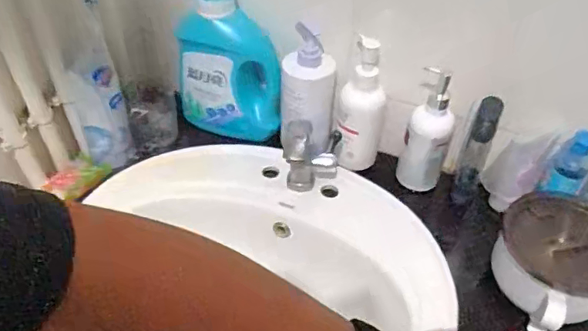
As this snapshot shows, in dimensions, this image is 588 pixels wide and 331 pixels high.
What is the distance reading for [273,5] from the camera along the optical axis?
791mm

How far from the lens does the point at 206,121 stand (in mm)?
872

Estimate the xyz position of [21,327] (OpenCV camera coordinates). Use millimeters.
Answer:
(-158, 94, 292)

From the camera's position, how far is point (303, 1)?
779 mm

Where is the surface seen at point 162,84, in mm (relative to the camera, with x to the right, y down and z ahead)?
(-209, -129, 824)

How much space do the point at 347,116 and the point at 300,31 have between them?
6.01 inches

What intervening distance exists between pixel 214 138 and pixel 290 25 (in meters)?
0.238

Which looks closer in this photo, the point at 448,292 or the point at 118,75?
the point at 448,292

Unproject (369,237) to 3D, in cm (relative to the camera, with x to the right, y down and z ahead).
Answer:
(11.0, 10.5, 74.0)

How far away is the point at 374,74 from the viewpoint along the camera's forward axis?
74.1cm

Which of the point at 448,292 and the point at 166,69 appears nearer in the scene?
the point at 448,292

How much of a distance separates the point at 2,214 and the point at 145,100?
1.887ft

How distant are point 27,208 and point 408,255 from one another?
55.2 centimetres

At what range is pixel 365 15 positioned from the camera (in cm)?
74.5

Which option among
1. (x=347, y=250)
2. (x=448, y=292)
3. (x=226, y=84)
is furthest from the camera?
(x=226, y=84)

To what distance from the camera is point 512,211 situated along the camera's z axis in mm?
682

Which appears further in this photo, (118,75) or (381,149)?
(381,149)

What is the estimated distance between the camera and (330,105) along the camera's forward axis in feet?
2.672

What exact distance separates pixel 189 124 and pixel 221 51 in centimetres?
14.9

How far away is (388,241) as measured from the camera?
729 mm

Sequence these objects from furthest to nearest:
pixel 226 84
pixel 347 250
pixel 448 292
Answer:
pixel 226 84, pixel 347 250, pixel 448 292

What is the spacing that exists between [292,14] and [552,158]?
0.432 meters

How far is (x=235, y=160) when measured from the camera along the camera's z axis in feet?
2.718
